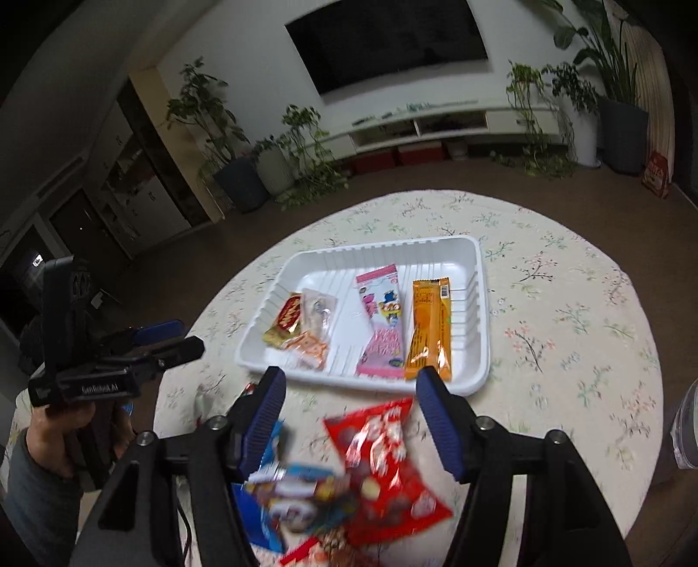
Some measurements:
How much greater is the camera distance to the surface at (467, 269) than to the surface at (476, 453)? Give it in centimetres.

23.0 cm

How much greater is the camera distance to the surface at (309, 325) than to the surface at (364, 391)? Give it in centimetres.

5.3 cm

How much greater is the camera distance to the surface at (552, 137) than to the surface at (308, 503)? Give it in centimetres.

98.6 cm

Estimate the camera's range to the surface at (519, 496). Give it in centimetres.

13.0 cm

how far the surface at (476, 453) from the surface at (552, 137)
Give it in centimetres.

202.8 cm

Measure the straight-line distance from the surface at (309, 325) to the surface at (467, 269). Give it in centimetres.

19.5 cm

